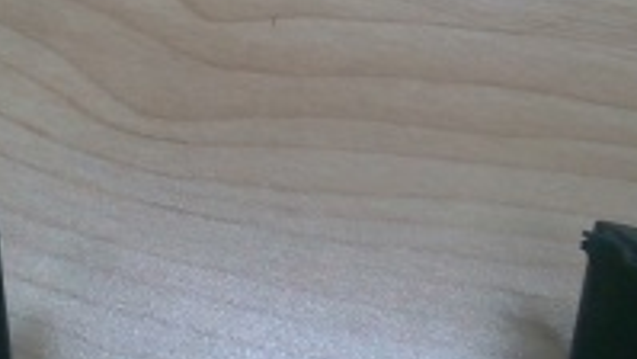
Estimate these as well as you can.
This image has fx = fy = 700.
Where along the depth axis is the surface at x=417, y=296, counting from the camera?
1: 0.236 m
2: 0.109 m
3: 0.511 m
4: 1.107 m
2
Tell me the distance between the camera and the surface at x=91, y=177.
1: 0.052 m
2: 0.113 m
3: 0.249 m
2
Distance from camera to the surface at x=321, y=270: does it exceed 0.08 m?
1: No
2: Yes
2
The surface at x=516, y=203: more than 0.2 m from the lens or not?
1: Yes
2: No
2
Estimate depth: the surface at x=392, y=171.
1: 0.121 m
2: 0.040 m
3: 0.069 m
1
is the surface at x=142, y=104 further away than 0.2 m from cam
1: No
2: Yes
1
